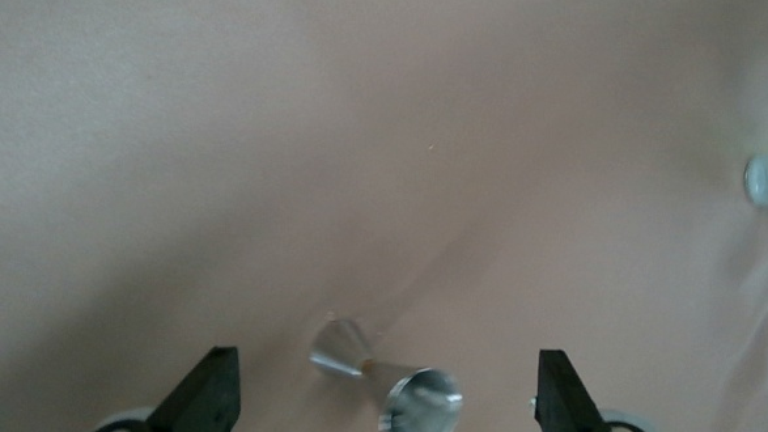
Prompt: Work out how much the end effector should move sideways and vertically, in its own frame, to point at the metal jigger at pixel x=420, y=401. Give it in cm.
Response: Right: 0.9 centimetres, then down: 8.9 centimetres.

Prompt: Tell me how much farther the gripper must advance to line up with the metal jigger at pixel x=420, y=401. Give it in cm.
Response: 12.7 centimetres.

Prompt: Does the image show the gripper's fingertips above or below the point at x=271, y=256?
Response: Below.

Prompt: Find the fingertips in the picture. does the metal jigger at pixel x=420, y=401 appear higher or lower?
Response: Lower.

